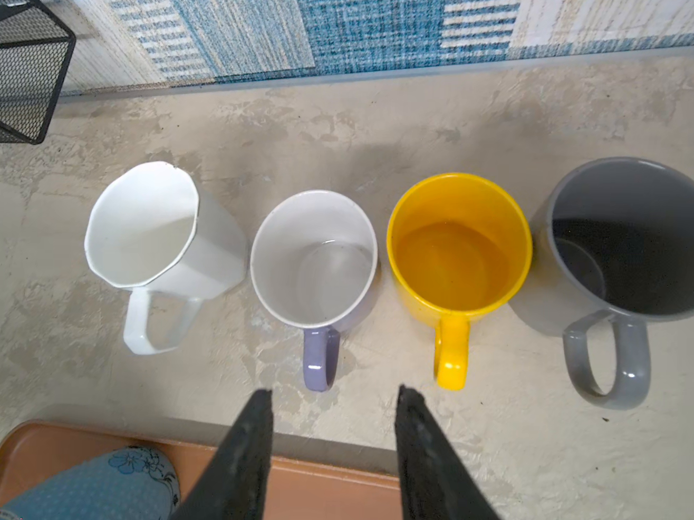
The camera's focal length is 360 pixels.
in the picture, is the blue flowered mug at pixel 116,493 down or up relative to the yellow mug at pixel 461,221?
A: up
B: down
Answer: B
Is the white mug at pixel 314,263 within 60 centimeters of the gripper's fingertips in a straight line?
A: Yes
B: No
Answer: A
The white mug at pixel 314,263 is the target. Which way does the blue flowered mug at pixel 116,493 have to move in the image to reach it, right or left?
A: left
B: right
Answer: B
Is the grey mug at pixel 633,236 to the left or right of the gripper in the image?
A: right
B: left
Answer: A
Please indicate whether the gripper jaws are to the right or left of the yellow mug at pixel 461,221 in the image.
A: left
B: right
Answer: A
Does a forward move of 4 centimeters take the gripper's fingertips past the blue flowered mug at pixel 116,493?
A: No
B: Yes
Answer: A
